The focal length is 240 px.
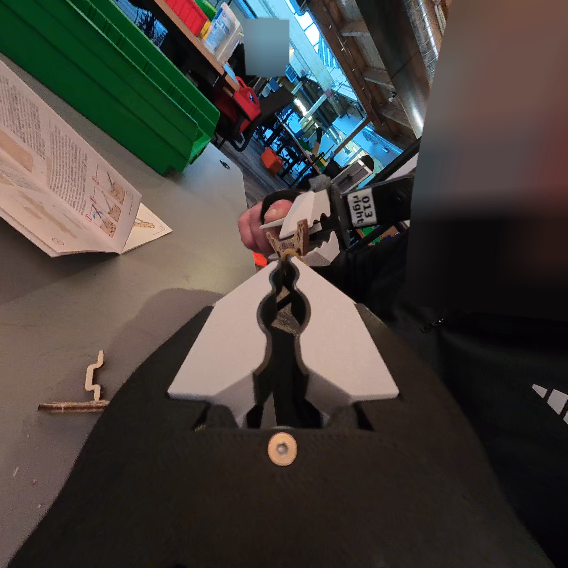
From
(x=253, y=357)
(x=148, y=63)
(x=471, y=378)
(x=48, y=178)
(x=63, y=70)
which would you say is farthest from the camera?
(x=148, y=63)

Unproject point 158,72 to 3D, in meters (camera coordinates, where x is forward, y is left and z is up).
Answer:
(0.440, 0.232, 0.391)

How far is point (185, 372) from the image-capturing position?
6.9 centimetres

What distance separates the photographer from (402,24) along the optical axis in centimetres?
329.6

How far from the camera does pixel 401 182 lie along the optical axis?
23.9 centimetres

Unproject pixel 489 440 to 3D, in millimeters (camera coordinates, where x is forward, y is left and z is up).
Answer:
(226, -195, -149)

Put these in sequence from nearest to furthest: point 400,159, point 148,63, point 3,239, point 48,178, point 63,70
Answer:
point 3,239
point 48,178
point 63,70
point 148,63
point 400,159

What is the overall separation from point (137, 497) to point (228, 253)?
359 mm

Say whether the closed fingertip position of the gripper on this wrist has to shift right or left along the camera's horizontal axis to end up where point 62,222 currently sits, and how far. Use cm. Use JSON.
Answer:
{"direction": "left", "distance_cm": 16.8}

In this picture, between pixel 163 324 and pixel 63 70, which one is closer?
pixel 163 324

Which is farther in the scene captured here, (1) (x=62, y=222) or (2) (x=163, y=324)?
(2) (x=163, y=324)

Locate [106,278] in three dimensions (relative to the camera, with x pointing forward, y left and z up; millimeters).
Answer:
(210, 156, 5)

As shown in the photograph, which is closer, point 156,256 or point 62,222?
point 62,222

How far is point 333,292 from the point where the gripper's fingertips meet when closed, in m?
0.057

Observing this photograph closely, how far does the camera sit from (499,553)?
0.037 m

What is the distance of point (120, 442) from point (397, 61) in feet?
17.092

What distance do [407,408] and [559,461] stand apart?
27.2 centimetres

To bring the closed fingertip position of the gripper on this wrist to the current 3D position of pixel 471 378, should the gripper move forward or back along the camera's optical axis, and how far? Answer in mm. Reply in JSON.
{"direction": "forward", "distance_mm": 105}

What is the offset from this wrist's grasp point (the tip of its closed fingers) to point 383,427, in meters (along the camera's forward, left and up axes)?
(-0.095, -0.023, -0.049)

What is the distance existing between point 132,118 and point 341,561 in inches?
17.67

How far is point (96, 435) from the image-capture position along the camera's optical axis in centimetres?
5.5

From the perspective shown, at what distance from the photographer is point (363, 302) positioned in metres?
0.458

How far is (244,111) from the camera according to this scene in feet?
6.125

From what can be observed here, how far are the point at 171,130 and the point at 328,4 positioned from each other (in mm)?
7169

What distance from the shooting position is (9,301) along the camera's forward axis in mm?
153

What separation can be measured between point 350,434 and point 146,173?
418 millimetres

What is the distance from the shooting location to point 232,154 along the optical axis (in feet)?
11.355
